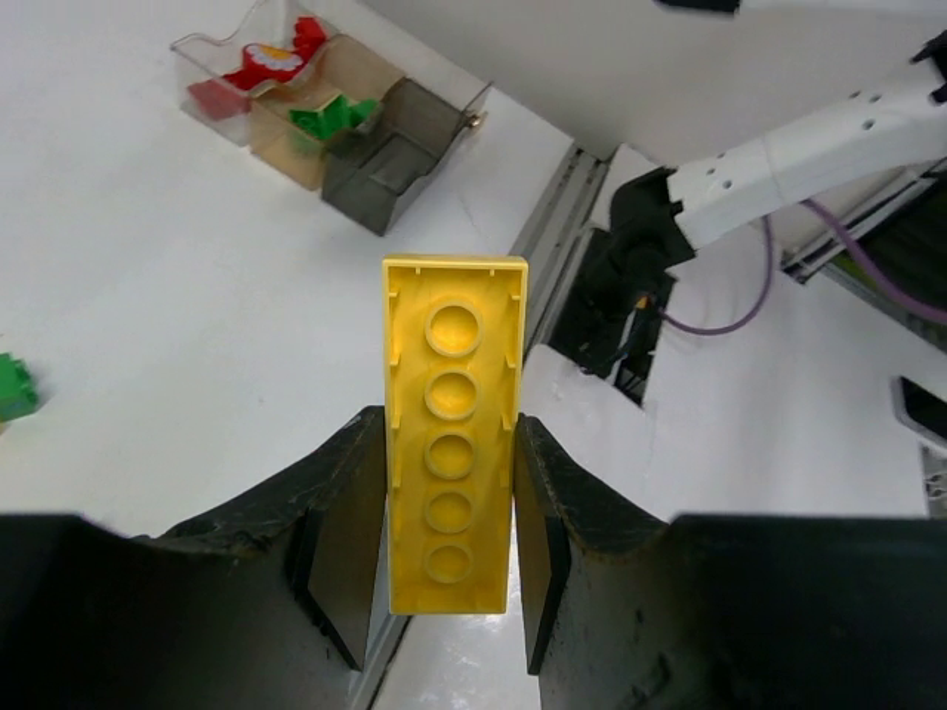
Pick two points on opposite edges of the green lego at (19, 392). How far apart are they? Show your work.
True span ≈ 3.7 cm
Endpoints: (19, 361), (19, 417)
Span in the image = 417 - 361 = 56 px
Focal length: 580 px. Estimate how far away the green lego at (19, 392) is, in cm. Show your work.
Distance from the camera = focal length × true span / span in the image = 580 × 3.7 / 56 = 38.3 cm
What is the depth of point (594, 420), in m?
0.55
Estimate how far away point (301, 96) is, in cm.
59.0
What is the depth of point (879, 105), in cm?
40.1
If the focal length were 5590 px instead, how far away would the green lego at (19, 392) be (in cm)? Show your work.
Distance from the camera = focal length × true span / span in the image = 5590 × 3.7 / 56 = 369.3 cm
